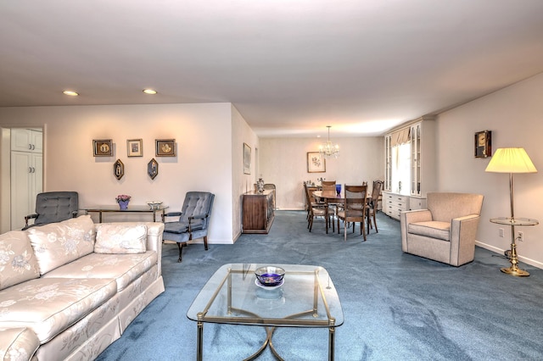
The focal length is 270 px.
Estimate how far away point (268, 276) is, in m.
1.981
